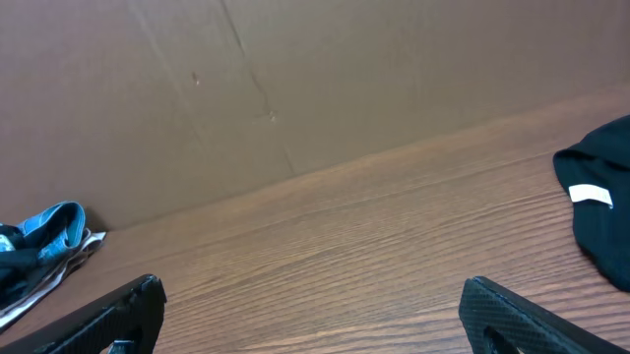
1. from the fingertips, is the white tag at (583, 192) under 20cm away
no
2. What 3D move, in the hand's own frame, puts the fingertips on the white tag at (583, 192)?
29.4cm to the right / 8.8cm down / 23.6cm forward
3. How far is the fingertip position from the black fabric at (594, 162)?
43.8cm
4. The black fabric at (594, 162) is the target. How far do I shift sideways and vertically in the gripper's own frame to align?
33.2cm to the right / 7.0cm down
